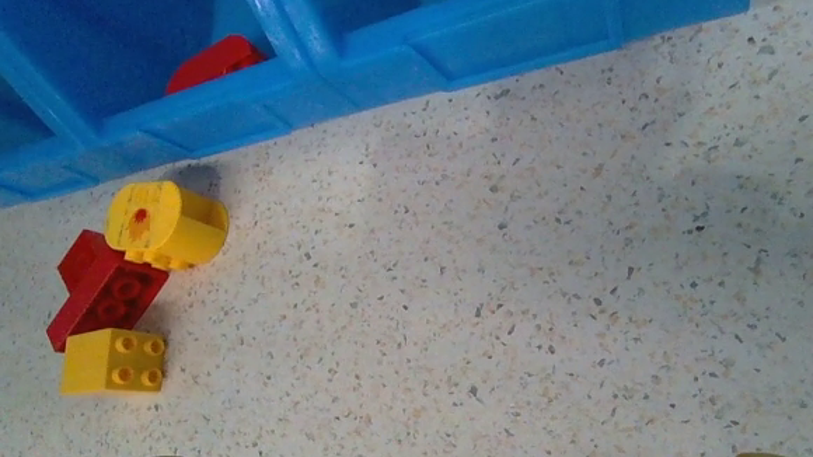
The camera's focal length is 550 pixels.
Q: If the robot was trying to centre the red lego @ column 105, row 289, did its aim overshoot to the left?
a: no b: yes
A: a
Q: Suppose the planner flips the frame vertically. Which side, left or right, holds the round yellow lego @ column 166, row 223?
a: right b: left
A: b
